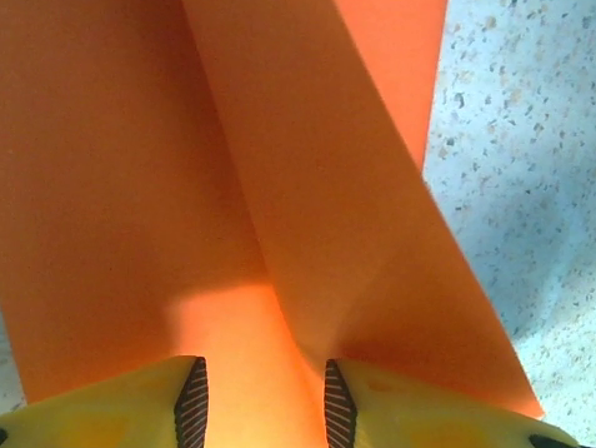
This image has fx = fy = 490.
If I'm looking through this camera, how far away is pixel (236,328)?
(A) 18.9 centimeters
(B) 10.3 centimeters
(C) 34.7 centimeters
(D) 63.7 centimeters
B

For this image, determine the depth of pixel (14,377).
(A) 8.3 centimeters
(B) 13.5 centimeters
A

Between pixel (481,438) and pixel (203,19), how far is it?
(A) 7.2 centimeters
(B) 30.1 centimeters
(C) 14.7 centimeters
A

I want the one farther from the camera, pixel (485,18) or pixel (203,19).
(A) pixel (485,18)
(B) pixel (203,19)
A

In this picture, how far from the camera is pixel (295,443)?
(A) 74.1 centimeters
(B) 12.8 centimeters
(C) 22.9 centimeters
(D) 41.2 centimeters
B

